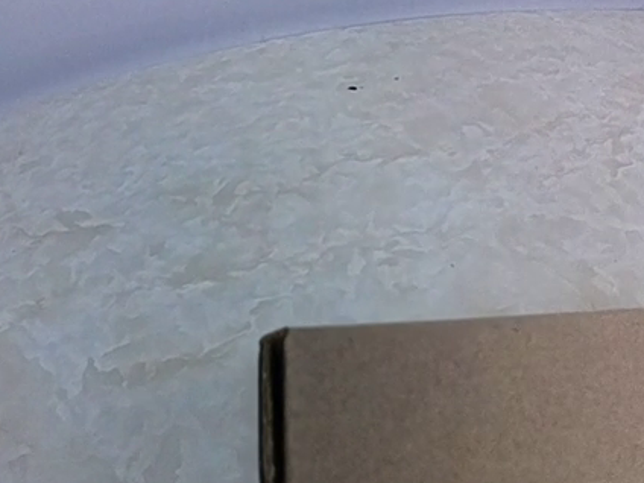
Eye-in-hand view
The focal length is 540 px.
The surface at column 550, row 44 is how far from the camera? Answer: Around 44.6 cm
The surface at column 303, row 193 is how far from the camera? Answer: Around 30.5 cm
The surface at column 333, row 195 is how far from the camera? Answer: Around 30.3 cm
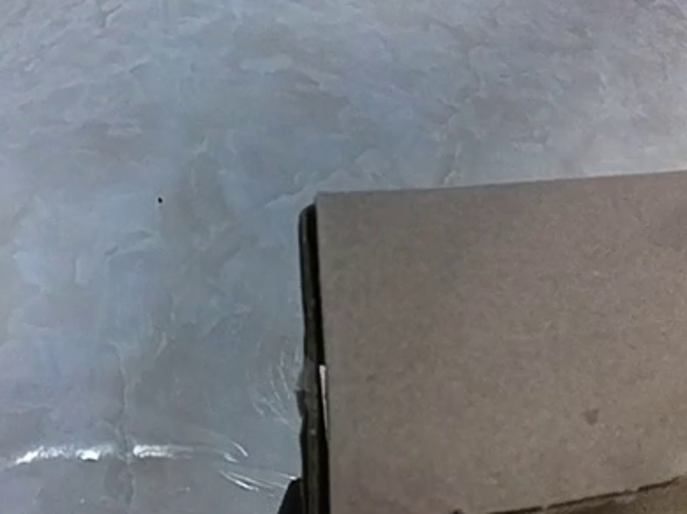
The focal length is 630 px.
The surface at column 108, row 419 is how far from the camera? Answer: Around 16.9 cm
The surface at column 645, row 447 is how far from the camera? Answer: Around 7.4 cm
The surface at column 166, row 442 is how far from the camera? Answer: Around 16.7 cm
